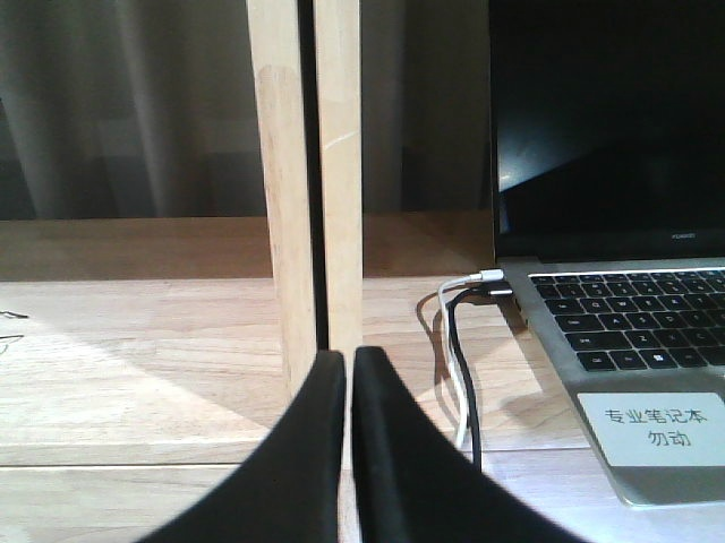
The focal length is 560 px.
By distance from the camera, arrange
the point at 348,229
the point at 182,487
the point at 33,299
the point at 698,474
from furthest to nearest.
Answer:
1. the point at 33,299
2. the point at 182,487
3. the point at 698,474
4. the point at 348,229

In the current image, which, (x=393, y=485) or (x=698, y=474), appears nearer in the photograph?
(x=393, y=485)

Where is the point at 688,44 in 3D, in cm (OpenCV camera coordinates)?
(26.9, -16.3, 44.8)

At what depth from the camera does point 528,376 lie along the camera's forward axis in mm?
357

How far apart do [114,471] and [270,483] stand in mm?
300

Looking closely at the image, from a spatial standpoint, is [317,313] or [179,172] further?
[179,172]

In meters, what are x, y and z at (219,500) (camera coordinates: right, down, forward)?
(-0.015, 0.030, 0.067)

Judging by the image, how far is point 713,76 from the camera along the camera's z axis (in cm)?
45.2

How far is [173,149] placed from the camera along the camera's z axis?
645 mm

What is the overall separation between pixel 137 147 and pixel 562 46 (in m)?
0.46

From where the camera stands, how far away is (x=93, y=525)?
1.145 ft

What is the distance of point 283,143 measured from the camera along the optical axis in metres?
0.23

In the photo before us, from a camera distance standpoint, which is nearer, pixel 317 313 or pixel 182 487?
pixel 317 313

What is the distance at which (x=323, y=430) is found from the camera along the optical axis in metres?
0.08

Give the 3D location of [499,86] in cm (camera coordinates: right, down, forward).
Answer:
(12.0, -13.1, 45.2)

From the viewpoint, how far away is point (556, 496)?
340 mm

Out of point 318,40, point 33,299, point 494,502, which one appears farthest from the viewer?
point 33,299

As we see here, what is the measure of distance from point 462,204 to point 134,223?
0.36 metres

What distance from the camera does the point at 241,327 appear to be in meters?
0.40

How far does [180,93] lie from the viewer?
0.61 meters

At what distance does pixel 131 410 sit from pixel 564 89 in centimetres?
39.3

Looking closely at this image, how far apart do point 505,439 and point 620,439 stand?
0.06 metres

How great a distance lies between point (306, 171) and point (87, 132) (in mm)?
498
